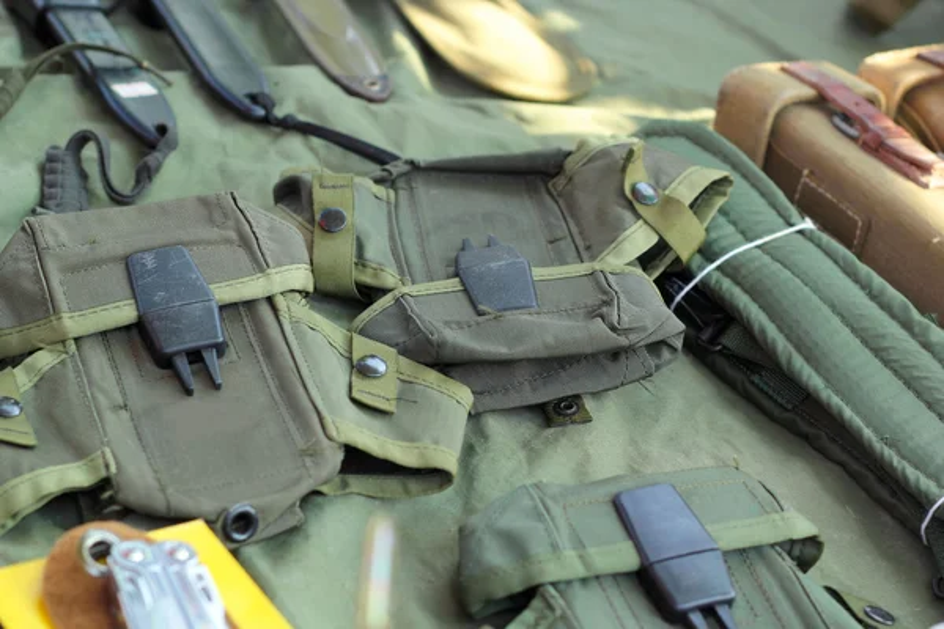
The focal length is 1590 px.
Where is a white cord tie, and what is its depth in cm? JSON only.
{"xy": [740, 250], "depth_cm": 82.7}
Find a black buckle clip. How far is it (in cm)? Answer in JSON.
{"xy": [177, 313], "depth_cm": 68.9}
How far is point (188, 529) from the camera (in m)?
0.639
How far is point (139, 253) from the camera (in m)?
0.706
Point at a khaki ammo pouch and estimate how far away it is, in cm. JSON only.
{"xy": [515, 261], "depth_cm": 77.8}
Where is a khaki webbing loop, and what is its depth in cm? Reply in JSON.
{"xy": [337, 241], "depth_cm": 76.8}
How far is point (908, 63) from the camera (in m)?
1.001
